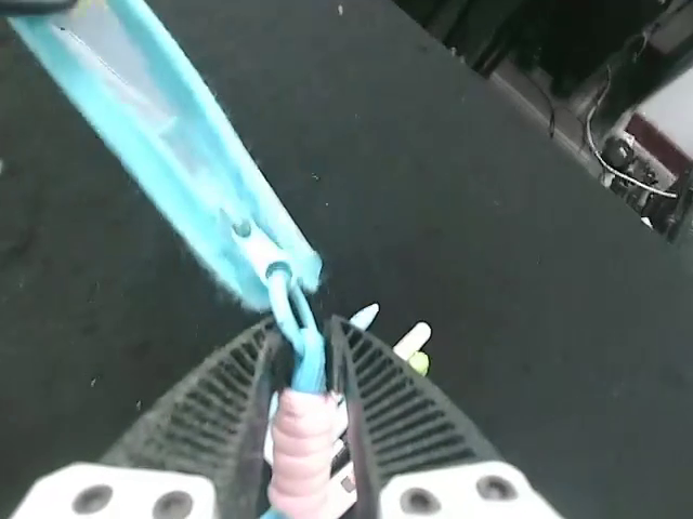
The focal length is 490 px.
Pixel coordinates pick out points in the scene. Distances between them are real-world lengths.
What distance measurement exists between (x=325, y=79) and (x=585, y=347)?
0.293m

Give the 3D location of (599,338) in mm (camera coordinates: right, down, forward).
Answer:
(201, 64, 380)

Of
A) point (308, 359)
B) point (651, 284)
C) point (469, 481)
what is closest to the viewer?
point (469, 481)

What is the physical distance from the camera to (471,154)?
1.359 ft

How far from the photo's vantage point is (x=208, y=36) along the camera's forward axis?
1.260ft

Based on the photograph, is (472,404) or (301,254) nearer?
(301,254)

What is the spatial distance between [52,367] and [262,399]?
0.220 metres

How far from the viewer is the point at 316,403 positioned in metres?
0.128

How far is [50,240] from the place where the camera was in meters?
0.296

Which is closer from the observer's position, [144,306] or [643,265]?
[144,306]

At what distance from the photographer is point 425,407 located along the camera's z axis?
9.6 centimetres

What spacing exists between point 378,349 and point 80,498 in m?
0.066

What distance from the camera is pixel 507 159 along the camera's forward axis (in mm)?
423

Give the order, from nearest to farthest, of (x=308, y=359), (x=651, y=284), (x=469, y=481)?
(x=469, y=481) → (x=308, y=359) → (x=651, y=284)

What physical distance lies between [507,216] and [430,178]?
71mm

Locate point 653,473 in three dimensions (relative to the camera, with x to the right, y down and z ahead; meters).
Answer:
(0.225, 0.156, 0.350)

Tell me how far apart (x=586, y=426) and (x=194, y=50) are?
1.311ft

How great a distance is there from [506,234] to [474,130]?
0.098 metres

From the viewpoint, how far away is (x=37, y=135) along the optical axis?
31.7 centimetres

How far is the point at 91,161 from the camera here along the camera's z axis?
1.051 feet

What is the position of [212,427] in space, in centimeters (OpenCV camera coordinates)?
(-2.3, 3.1, 8.9)

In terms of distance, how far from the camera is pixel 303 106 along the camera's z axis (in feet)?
1.261

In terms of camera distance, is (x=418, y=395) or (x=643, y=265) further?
(x=643, y=265)
